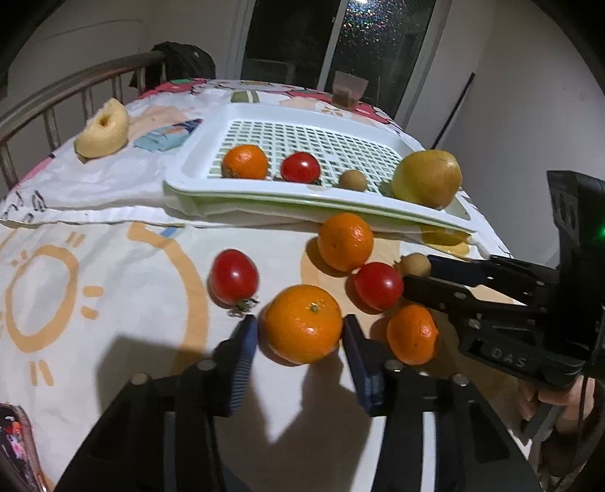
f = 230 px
the spot at pixel <338, 104> camera distance - 50.3 cm
viewer distance to the spot at pixel <121, 135> - 20.3 cm
depth to the spot at pixel <326, 223> - 15.5 cm
